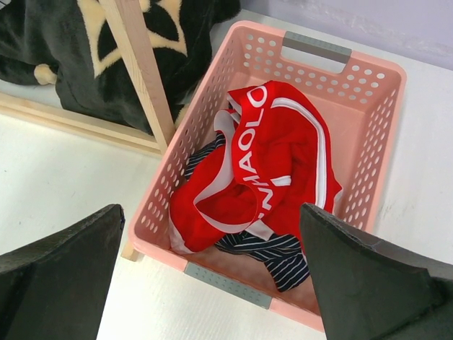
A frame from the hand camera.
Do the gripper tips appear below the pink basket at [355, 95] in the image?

Yes.

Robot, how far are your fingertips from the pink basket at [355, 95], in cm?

Around 33 centimetres, I'd say.

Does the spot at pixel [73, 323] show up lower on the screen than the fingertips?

Yes.

